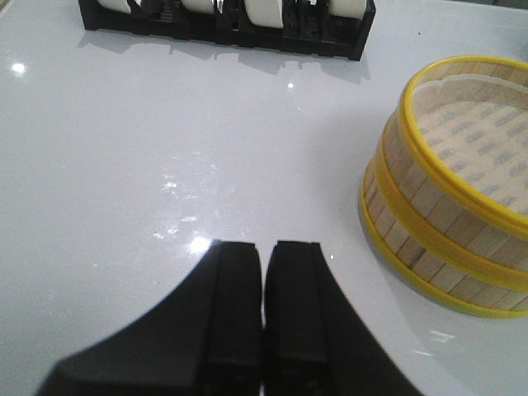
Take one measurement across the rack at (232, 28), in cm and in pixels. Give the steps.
Physical size: about 39.7 cm
Edge pixels: (91, 30), (370, 30)
Size in pixels = 370 - 91 = 279 px
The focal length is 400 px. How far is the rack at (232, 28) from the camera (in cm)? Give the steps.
Distance = focal length * physical size / size in pixels = 400 * 39.7 / 279 = 56.9 cm
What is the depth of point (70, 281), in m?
0.346
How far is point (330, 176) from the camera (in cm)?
45.7
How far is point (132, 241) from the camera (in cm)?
37.7
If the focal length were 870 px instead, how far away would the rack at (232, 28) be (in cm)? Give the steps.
Distance = focal length * physical size / size in pixels = 870 * 39.7 / 279 = 123.8 cm
